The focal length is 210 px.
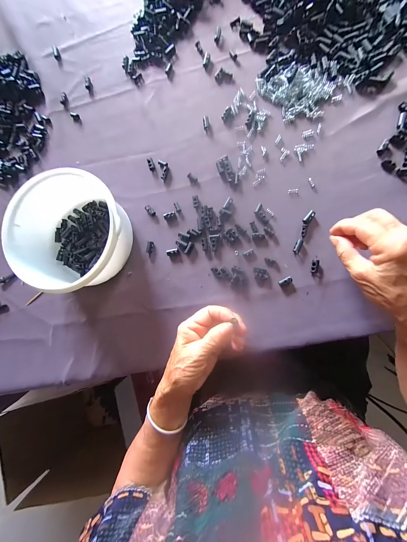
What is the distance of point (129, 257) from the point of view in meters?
0.33

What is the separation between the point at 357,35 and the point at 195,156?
282mm

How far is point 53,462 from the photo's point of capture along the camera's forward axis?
71.5 cm

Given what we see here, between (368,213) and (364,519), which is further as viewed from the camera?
(368,213)

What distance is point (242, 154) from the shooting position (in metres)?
0.32

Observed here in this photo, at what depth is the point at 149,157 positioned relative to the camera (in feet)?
1.11

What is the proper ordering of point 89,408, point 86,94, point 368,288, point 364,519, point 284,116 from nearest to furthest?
point 364,519 < point 368,288 < point 284,116 < point 86,94 < point 89,408

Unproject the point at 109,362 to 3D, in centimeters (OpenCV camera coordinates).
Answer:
(-14.5, 14.1, 32.3)

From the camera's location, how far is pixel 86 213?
1.112 feet

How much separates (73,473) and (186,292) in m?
0.94

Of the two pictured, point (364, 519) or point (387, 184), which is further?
point (387, 184)

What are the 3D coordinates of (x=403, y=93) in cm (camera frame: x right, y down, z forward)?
(27.6, -24.5, 28.9)

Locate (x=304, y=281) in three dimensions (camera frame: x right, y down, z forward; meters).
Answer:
(0.143, 0.014, 0.295)

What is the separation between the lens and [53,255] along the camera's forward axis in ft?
1.12

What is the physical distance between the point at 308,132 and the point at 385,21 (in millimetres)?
180

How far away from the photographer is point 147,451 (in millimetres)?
273

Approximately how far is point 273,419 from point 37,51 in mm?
719

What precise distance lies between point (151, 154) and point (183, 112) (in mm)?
85

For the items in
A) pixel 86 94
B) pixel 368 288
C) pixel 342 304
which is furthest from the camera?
pixel 86 94

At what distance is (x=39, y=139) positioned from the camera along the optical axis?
36.5 cm

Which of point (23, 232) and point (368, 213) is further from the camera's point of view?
point (23, 232)

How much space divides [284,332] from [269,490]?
161mm

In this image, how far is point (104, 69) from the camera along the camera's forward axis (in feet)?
1.19
